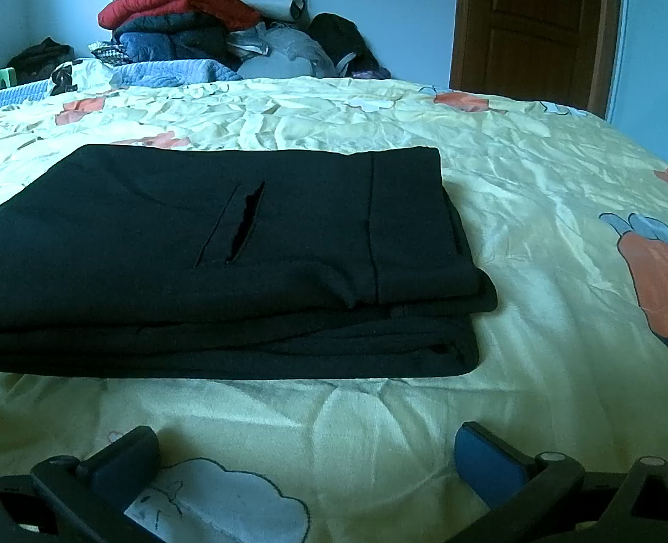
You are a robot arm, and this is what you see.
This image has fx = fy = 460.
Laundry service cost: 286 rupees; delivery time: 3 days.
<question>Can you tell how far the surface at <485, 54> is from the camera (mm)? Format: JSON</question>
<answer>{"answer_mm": 2162}</answer>
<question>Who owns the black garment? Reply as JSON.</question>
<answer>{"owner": null, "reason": "can't tell from the photo"}</answer>
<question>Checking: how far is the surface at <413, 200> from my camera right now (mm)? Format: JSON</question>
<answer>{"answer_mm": 237}</answer>
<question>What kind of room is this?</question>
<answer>It looks like a bedroom.</answer>
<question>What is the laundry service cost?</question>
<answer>286 rupees</answer>
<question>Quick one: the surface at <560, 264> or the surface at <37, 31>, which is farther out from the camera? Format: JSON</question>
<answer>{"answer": "surface at <37, 31>"}</answer>
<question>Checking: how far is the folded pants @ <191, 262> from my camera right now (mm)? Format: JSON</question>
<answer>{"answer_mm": 196}</answer>
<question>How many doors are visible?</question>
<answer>There is one door.</answer>
